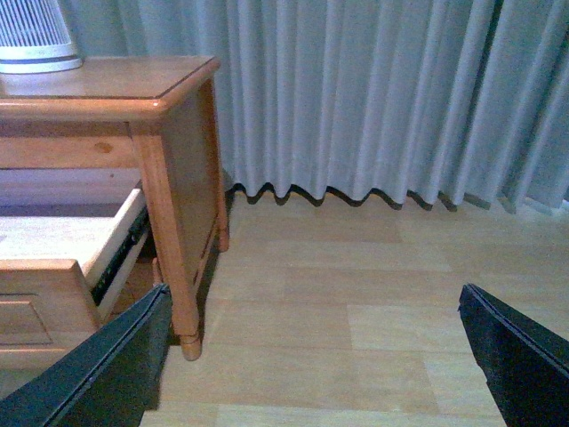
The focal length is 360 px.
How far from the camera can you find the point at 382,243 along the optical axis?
1034mm

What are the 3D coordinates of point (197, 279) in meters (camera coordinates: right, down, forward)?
(-0.165, 0.117, 0.670)

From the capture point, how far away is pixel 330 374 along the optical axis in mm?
678

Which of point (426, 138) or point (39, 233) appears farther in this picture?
point (426, 138)

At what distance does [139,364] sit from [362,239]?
3.279 ft

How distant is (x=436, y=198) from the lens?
1.170 m

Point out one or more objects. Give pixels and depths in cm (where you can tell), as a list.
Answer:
- nightstand (187,150)
- floor (356,302): 83.7 cm
- white ribbed appliance (36,36): 60.0 cm
- open drawer (45,265)

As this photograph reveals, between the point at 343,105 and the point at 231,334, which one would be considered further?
the point at 343,105

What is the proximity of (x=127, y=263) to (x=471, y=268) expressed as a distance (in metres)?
0.857

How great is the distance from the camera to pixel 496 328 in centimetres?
8.5

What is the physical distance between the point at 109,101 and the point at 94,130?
0.048 meters

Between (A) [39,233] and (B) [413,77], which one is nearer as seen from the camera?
(A) [39,233]

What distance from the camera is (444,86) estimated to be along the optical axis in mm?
996

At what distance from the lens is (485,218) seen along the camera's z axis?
1.143 m

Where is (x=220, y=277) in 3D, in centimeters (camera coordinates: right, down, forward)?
(-16.5, 15.3, 91.3)

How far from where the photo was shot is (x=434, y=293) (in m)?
0.864

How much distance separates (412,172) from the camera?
1.156 metres

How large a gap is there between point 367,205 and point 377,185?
0.076 meters
